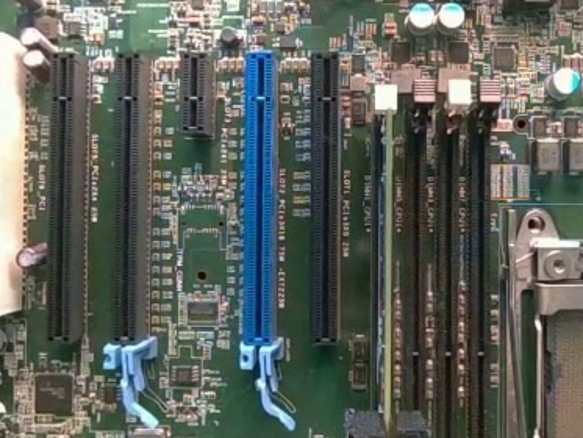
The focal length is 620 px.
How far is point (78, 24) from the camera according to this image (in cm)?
20.5

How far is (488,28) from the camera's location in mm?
193

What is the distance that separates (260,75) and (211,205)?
4.4cm

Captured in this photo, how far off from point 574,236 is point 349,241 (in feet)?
0.24

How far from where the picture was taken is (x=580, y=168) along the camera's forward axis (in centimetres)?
18.5

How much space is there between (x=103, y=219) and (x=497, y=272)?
0.420 feet

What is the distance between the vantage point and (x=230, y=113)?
20.2 cm

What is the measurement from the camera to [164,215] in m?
0.20

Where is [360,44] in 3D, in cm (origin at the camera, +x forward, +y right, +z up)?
(19.7, 2.2, 5.7)

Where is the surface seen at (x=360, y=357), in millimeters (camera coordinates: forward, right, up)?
(198, 22, -44)

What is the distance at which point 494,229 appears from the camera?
0.633 feet

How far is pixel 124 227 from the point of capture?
200 mm

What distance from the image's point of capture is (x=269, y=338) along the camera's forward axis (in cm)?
19.3

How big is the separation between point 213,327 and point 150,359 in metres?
0.02

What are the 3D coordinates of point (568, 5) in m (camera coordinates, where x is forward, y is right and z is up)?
(0.190, 0.090, 0.070)

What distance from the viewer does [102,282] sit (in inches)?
8.14

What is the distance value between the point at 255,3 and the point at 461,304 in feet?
0.39

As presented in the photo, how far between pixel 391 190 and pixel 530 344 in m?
0.07
